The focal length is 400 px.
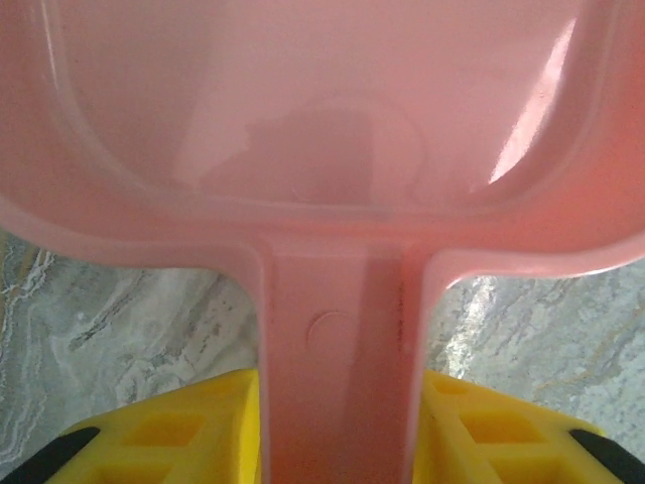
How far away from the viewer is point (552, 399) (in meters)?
0.103

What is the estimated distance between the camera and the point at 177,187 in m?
0.090

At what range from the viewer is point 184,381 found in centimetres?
9.8

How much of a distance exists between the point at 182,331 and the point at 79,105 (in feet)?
0.185

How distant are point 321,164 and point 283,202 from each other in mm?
12

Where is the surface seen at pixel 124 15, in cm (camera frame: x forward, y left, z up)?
(8.5, 4.4, 4.9)

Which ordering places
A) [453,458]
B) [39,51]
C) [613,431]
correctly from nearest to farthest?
[453,458]
[39,51]
[613,431]

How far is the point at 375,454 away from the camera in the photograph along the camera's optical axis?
0.073 metres

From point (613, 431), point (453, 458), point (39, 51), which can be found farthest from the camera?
point (613, 431)

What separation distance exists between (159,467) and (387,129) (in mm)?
76

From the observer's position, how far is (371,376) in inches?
2.81

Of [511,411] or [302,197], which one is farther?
[302,197]

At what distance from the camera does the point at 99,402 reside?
0.321ft

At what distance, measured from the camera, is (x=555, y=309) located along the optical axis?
9.9 cm

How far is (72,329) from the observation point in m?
0.095

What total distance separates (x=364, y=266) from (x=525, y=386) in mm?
64

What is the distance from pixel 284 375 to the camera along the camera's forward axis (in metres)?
0.071

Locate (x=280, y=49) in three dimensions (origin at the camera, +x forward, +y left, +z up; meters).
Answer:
(0.086, 0.010, 0.042)

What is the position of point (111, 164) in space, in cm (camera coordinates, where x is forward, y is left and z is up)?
(8.8, 4.9, 1.7)

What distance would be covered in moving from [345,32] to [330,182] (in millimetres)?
32

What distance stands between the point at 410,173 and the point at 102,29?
7.5cm

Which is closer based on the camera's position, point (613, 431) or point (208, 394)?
point (208, 394)

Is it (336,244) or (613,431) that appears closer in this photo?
(336,244)
